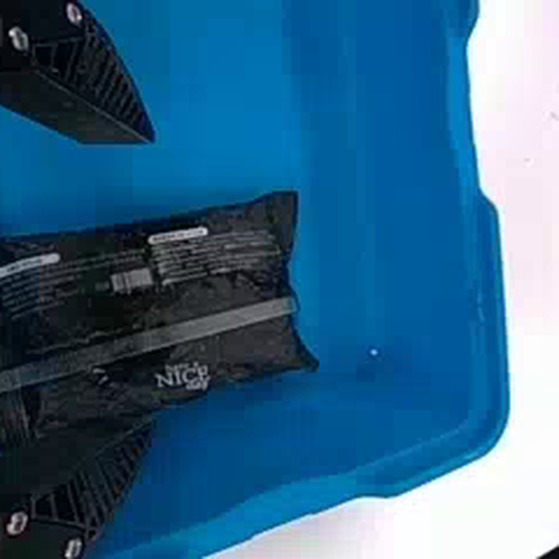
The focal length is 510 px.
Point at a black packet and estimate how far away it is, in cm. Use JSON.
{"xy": [138, 313], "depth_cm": 19.9}
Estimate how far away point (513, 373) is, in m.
0.354
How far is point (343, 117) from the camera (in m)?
0.278
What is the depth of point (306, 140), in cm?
27.6
